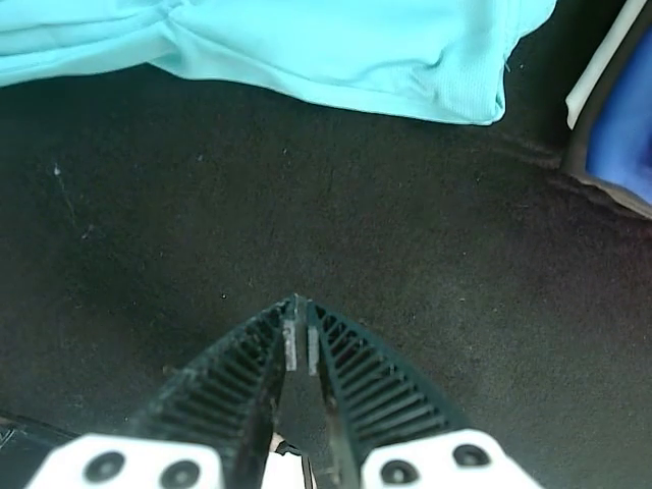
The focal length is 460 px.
**I want the depth gap: how far behind the teal shirt at x=336, y=46 is the spot at x=54, y=114? Use millimetres. Return JSON.**
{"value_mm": 37}

**Camera-to-spot at x=553, y=271 range? Use millimetres. Return JSON.**
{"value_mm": 247}

**How far does the camera sit from the spot at x=209, y=419? Use millimetres. Return JSON.**
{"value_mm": 88}

**Quick one: the spot at x=237, y=26 nearer the lens than the spot at x=50, y=192? Return JSON.**
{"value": true}

**What's the range from the camera to the spot at x=213, y=288? Use millimetres. Return JSON.**
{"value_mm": 248}

**Measure the spot at x=553, y=271 to the teal shirt at x=336, y=46, straight line. Use millimetres. Return JSON.**
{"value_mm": 162}

**Based on this photo, what's the distance between the spot at x=50, y=192 and the spot at x=54, y=114? Use millimetres. Return JSON.**
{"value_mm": 38}

**So how far is the spot at x=357, y=393 from the spot at x=237, y=26? Use millimetres. Return JSON.**
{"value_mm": 147}

